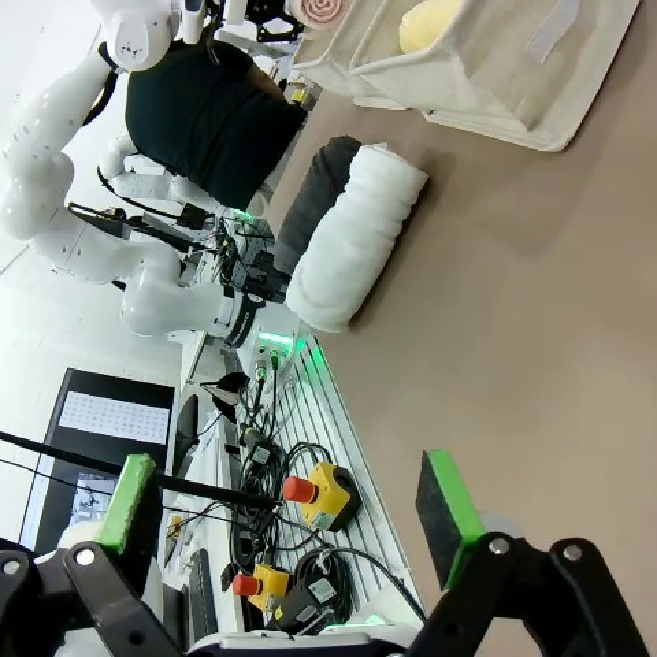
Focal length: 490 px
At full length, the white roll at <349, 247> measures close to 207 millimetres.
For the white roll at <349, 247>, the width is 84 millimetres.
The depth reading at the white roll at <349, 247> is 511 millimetres.
